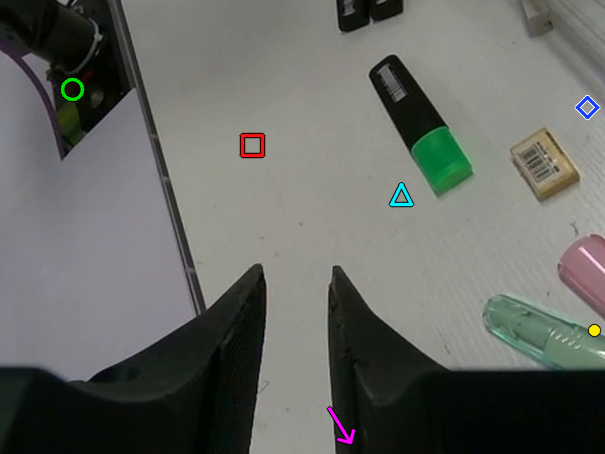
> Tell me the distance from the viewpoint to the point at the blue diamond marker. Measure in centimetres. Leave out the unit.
28.5
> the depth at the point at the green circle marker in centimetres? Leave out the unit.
60.2
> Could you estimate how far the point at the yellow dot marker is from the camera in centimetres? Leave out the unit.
25.6
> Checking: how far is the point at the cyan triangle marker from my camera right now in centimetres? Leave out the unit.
33.9
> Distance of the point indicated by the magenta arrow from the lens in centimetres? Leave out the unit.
7.9
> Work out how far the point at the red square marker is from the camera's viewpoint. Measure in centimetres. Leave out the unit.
42.7
